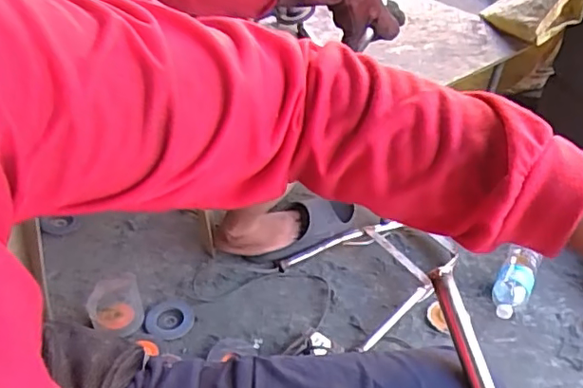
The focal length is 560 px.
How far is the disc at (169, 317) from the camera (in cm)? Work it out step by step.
Endpoints: (144, 319), (194, 319)
True size ≈ 10.8 cm
Size in the image = 194 - 144 = 50 px
Distance = focal length * true size / size in the image = 560 * 10.8 / 50 = 121.0 cm
